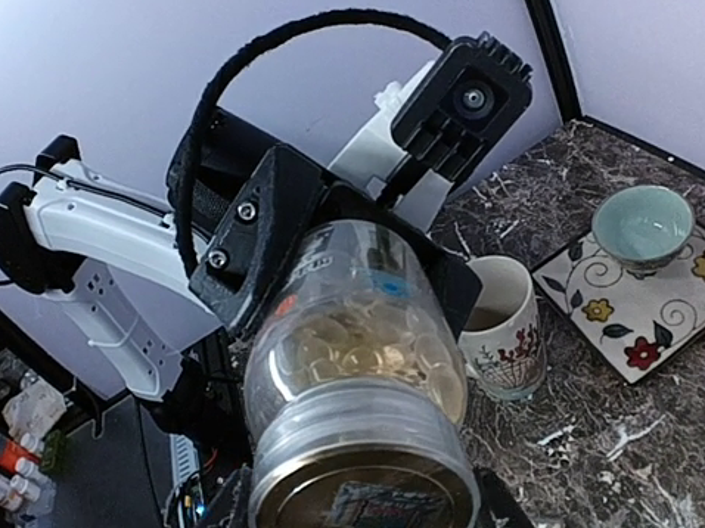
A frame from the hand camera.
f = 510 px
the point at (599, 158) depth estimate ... 27 in
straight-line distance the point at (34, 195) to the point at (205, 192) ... 7 in
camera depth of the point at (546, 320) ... 22 in
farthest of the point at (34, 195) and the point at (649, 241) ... the point at (649, 241)
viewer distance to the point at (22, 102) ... 22 in
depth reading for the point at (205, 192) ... 10 in
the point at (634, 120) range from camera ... 27 in
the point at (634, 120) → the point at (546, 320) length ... 15 in
